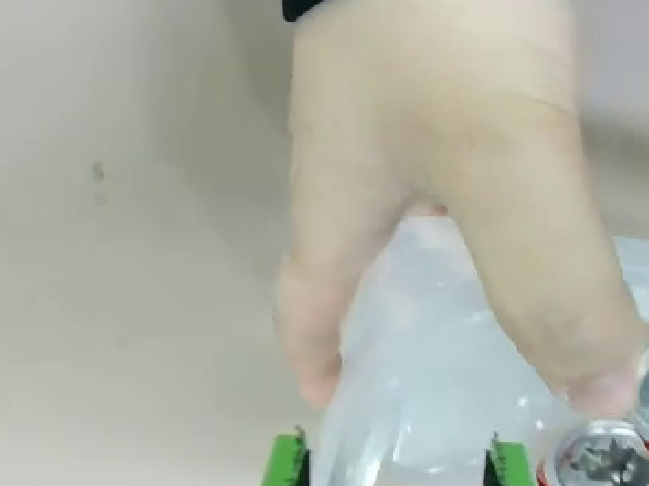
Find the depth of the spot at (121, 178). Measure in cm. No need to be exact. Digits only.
29

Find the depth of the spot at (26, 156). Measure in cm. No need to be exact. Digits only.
27

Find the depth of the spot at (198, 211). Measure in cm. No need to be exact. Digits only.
31

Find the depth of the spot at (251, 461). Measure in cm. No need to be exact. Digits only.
35

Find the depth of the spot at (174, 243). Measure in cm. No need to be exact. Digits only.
31

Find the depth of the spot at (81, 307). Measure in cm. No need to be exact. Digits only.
30

